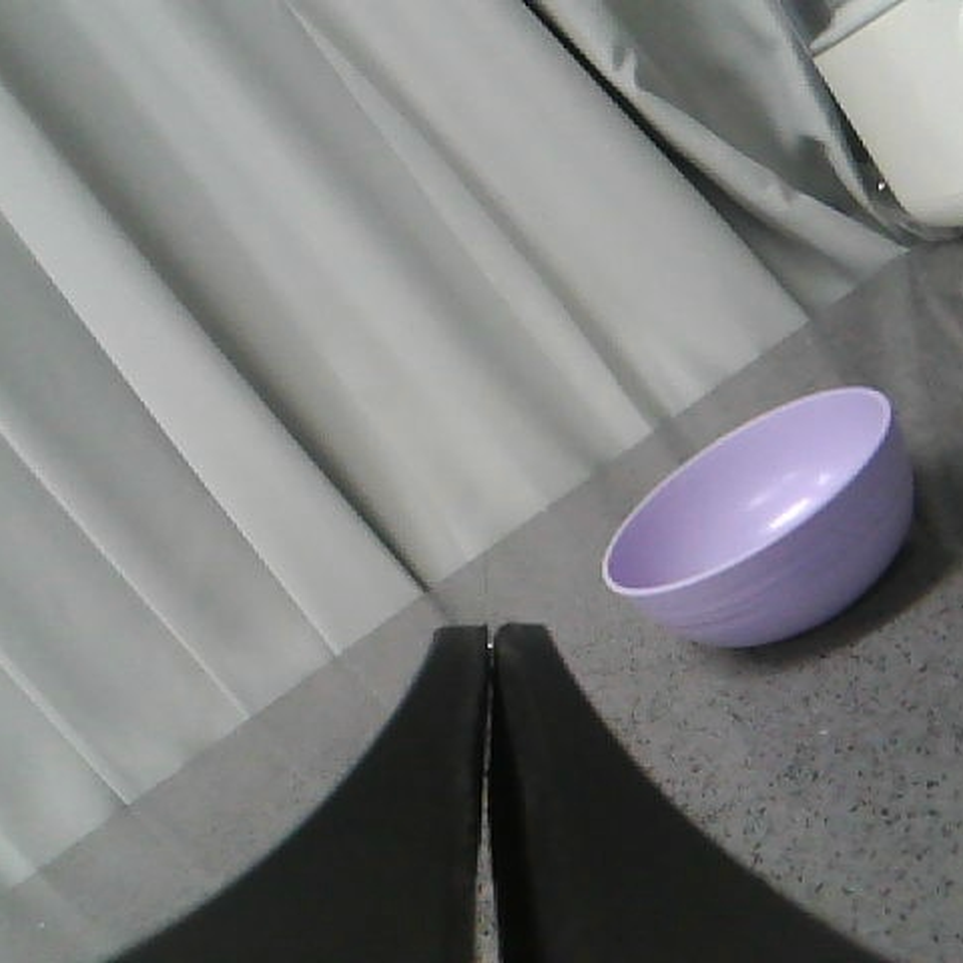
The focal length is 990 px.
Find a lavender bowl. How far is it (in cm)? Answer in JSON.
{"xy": [829, 452], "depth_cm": 43.4}
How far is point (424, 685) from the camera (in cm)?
9.8
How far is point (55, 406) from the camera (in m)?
0.784
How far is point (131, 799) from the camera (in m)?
0.846
